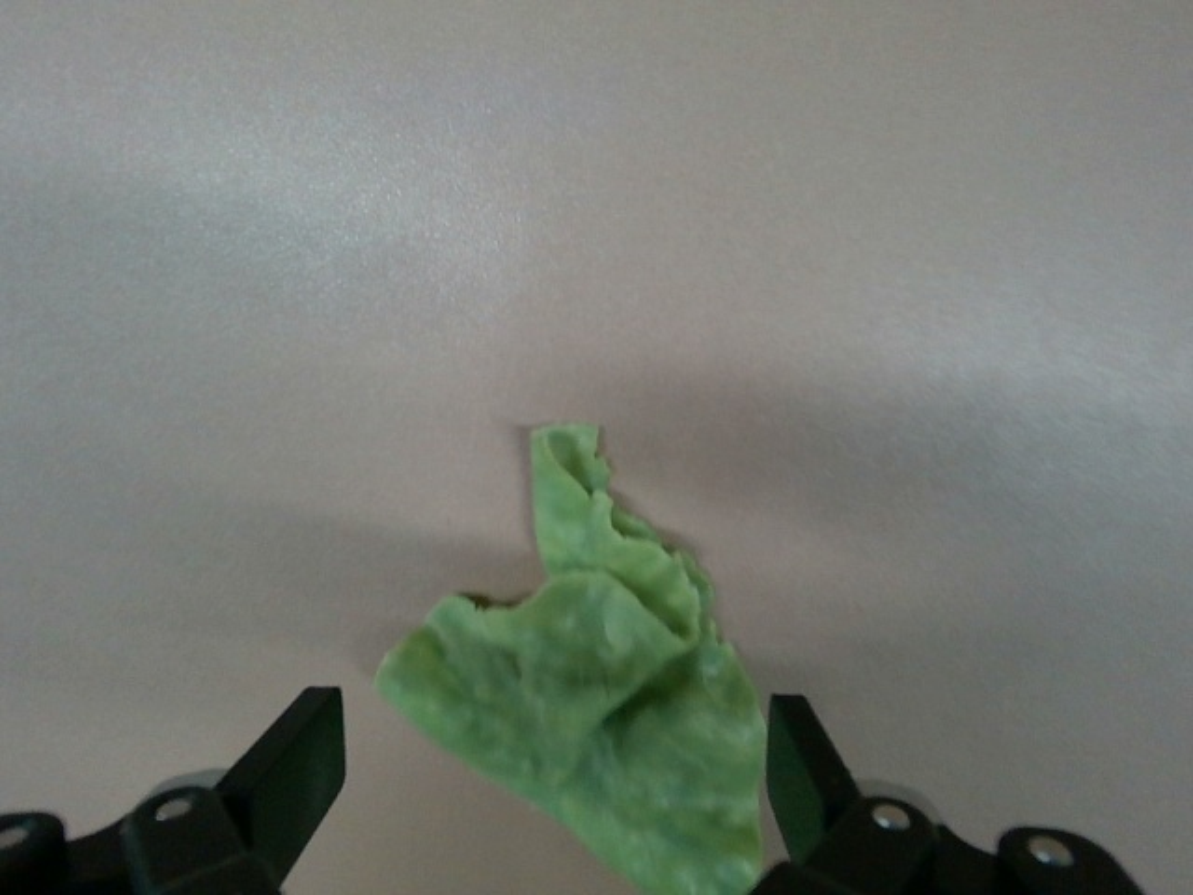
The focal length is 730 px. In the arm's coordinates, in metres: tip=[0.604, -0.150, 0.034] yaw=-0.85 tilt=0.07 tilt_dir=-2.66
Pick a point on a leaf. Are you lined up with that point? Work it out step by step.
Leaf: at (597, 718)
Where the gripper would land: (562, 690)
Offset right in the picture ≈ 0.009 m
Offset up in the picture ≈ -0.008 m
Picture right, in the arm's axes = (cos(yaw), sin(yaw)) = (cos(-0.85), sin(-0.85)) = (0.660, -0.751)
Picture up, in the arm's axes = (-sin(yaw), cos(yaw)) = (0.751, 0.660)
Move = offset right · picture right + offset up · picture up = 0.009 · (0.660, -0.751) + (-0.008) · (0.751, 0.660) = (0.000, -0.012) m
Goal = tip + move = (0.604, -0.150) + (0.000, -0.012) = (0.604, -0.162) m
Length of the move = √(0.000² + (-0.012)²) = 0.012 m
Lined up (within 0.02 m)? 0.012 < 0.02, so yes
